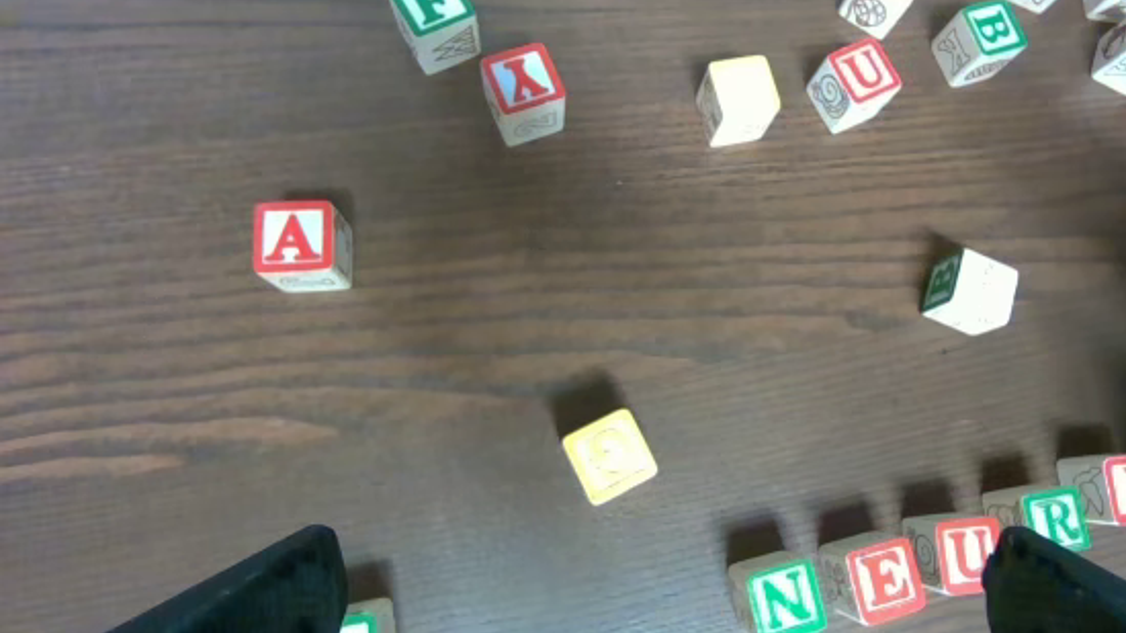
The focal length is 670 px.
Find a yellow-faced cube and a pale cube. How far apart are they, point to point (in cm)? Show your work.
Yellow-faced cube: pixel (611, 459), depth ≈ 27.0 cm
Pale cube: pixel (971, 281), depth ≈ 31.4 cm
Gap across the image ≈ 18.3 cm
Depth gap = 31.4 − 27.0 = 4.4 cm
Total distance = √(gap across the image² + depth gap²) = √(18.3² + 4.4²) = 18.8 cm
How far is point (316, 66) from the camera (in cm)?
31.4
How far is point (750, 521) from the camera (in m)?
0.305
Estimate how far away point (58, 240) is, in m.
0.279
